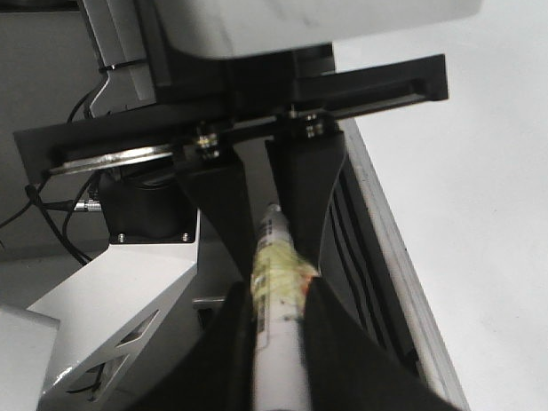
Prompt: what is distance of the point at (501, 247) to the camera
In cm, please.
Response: 32.3 cm

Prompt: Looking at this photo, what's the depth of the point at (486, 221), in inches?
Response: 13.4 in

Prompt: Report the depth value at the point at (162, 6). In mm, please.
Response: 90 mm

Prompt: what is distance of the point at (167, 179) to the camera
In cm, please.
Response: 43.6 cm

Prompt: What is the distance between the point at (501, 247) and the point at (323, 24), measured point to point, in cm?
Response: 30.6 cm

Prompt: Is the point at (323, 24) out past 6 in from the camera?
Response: no

